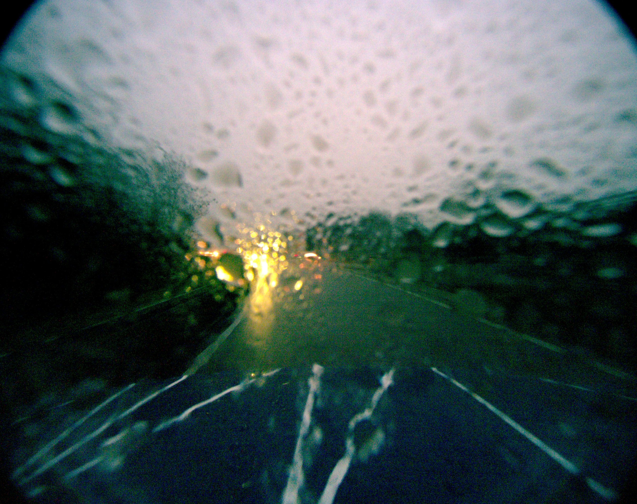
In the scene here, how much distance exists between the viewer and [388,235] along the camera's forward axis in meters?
62.7

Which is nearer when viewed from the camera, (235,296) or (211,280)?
(235,296)

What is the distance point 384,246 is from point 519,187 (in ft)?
127

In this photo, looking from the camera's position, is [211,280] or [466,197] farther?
[466,197]

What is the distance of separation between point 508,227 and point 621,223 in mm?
11818

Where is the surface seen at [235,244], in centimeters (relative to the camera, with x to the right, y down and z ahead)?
(-358, -44, 945)

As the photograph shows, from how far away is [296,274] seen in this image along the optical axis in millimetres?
15779

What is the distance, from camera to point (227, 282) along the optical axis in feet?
30.4

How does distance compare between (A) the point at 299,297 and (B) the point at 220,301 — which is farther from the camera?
(A) the point at 299,297

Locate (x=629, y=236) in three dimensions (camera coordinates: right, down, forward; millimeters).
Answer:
(36506, -2081, 26364)

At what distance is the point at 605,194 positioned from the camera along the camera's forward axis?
24709mm

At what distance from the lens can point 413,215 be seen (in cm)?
5687

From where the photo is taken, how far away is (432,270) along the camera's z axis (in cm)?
871

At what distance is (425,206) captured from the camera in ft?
8.36

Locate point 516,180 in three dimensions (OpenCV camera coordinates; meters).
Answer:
(30.25, -11.27, 34.30)

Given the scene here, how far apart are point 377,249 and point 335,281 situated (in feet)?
195

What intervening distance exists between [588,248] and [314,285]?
37347 millimetres

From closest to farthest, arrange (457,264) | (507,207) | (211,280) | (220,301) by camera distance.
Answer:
(220,301)
(457,264)
(211,280)
(507,207)

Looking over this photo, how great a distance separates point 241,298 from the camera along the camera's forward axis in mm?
8258

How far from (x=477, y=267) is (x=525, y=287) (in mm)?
1524

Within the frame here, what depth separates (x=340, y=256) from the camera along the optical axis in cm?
3516

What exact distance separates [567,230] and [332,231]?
5366 cm

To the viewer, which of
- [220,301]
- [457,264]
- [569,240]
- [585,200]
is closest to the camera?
[220,301]
